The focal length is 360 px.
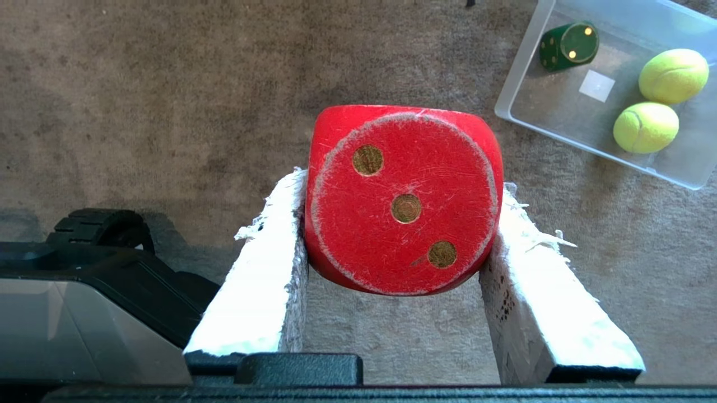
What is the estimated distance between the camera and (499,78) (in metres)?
0.478

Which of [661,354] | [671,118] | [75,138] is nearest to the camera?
[671,118]

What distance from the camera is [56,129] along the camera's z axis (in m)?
0.499

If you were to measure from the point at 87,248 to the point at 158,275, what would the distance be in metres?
0.073

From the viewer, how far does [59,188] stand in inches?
20.33

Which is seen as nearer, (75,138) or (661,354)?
(75,138)

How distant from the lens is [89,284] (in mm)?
281

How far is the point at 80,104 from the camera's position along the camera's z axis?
49.1 centimetres

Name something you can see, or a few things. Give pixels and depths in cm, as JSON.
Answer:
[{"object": "carpet", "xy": [167, 111], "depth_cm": 49.3}]

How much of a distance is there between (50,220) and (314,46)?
1.518 ft

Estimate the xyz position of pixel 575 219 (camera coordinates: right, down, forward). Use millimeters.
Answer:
(318, 21, 521)

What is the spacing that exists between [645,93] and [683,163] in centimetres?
10.1

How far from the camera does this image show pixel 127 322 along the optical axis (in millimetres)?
288

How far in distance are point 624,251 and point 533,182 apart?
18.2 cm

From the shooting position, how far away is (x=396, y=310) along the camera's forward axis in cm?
54.8

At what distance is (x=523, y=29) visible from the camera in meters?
0.468

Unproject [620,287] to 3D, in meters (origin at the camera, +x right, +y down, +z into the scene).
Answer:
(0.403, 0.127, 0.543)

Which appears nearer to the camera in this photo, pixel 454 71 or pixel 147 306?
pixel 147 306
